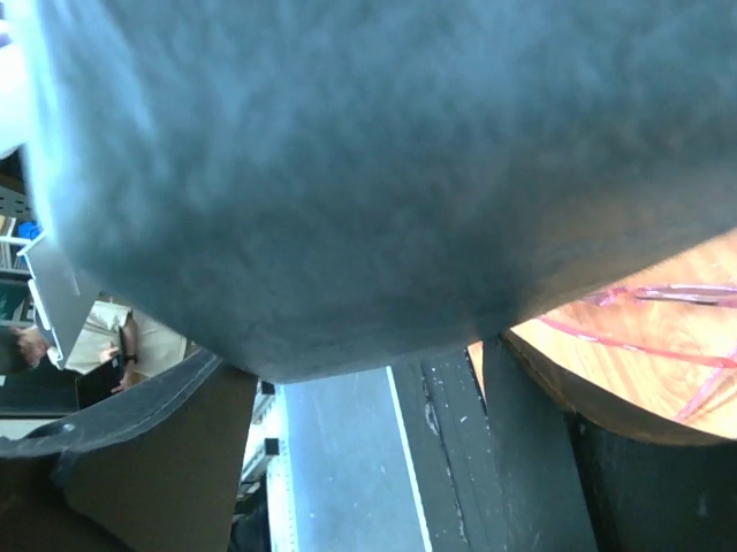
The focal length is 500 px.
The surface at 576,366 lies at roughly 34.4 cm from the camera.
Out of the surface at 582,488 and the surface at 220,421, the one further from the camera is the surface at 220,421.
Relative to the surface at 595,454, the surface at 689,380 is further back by 21.0 cm.
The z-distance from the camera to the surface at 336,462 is 64.7 cm.
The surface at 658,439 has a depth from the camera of 5.9 cm.
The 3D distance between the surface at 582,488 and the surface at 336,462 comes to 61.9 cm.
